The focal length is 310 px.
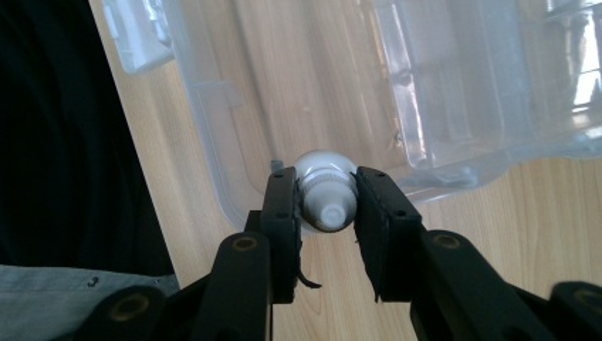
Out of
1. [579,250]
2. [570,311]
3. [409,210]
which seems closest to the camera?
[570,311]

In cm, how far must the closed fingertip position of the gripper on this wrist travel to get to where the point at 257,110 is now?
18.0

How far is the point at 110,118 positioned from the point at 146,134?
0.149 ft

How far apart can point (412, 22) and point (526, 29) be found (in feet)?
0.36

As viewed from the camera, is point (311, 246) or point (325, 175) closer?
point (325, 175)

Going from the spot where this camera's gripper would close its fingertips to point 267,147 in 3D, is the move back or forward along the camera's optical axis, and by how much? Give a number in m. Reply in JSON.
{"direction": "forward", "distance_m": 0.167}

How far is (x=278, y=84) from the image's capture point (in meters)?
0.27

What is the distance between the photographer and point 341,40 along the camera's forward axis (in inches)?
10.78

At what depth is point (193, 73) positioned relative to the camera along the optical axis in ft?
0.58

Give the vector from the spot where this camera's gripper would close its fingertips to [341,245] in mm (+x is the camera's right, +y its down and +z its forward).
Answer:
(30, 65, 181)

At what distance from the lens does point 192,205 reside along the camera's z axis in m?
0.28

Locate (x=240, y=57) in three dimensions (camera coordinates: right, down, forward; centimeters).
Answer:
(-5.2, -9.9, 27.0)

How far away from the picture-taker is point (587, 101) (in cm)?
29.5

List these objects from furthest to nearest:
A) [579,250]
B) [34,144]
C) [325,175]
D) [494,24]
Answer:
[579,250] → [494,24] → [34,144] → [325,175]

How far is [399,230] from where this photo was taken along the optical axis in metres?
0.07

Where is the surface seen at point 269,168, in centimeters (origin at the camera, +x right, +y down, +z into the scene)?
(-2.9, -0.2, 28.1)

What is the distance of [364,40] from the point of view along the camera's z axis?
27.5 centimetres

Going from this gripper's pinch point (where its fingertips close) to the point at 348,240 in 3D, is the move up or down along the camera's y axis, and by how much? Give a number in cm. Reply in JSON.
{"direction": "down", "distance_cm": 6.1}

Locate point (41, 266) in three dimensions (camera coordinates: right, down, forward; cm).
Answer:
(-23.0, 8.5, 27.2)

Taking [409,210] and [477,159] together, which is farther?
[477,159]

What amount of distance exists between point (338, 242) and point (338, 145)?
0.300ft

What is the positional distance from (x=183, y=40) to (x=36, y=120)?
171 mm

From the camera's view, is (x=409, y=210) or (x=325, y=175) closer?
(x=409, y=210)

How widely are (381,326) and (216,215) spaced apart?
0.20 m

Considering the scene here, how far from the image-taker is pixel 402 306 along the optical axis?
0.30 m

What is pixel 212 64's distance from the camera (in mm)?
269

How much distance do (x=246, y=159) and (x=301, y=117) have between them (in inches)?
2.48
